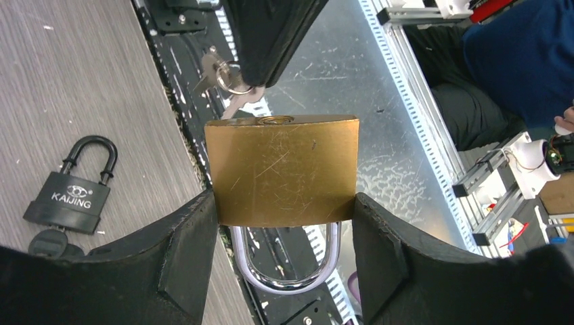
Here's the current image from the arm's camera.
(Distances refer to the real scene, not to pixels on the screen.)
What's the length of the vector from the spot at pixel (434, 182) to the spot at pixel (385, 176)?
15.1 centimetres
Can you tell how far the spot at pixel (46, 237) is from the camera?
26.2 centimetres
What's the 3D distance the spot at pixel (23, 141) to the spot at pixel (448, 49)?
105.7 centimetres
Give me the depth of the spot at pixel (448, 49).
92.0 centimetres
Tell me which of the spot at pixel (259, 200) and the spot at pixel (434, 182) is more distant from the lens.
the spot at pixel (434, 182)
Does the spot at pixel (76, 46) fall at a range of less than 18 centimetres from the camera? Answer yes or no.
no
